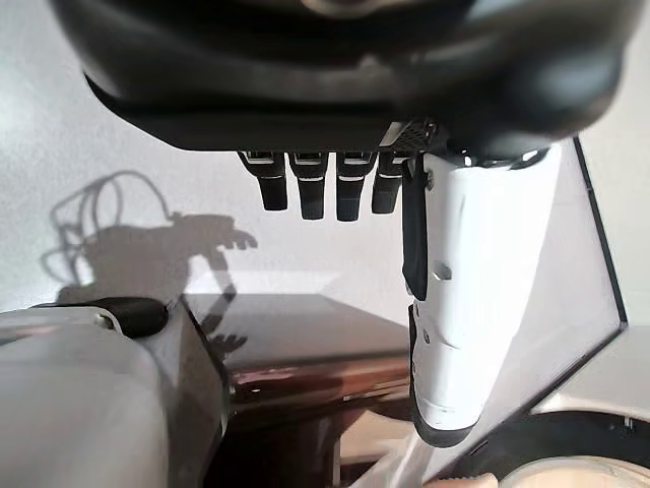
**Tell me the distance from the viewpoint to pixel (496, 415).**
Approx. 93.4 centimeters.

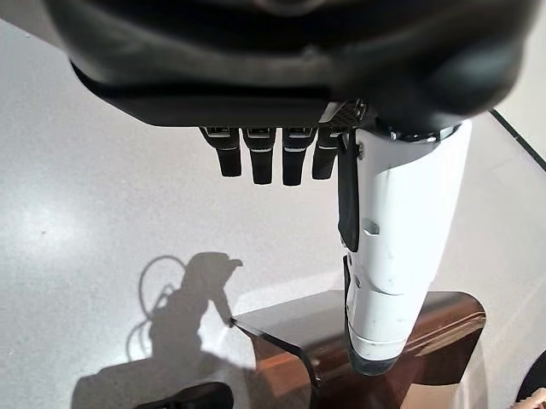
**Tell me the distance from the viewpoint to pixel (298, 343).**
Approx. 28.4 centimeters.

